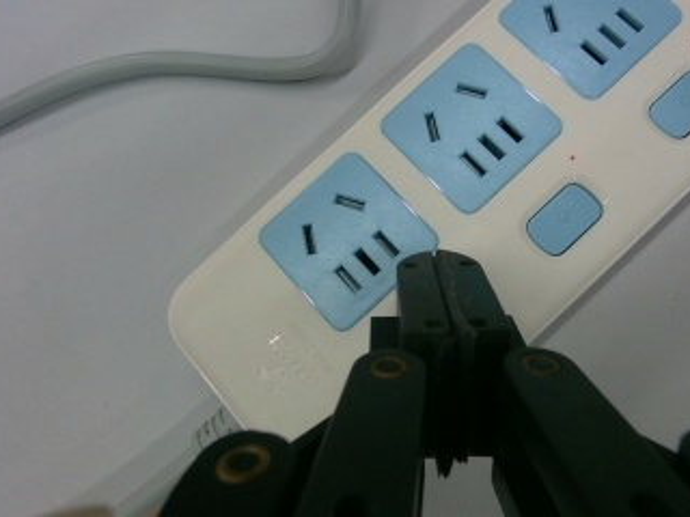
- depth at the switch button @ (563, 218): 11.3 cm
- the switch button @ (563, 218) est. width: 1.1 cm
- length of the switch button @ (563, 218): 1.9 cm
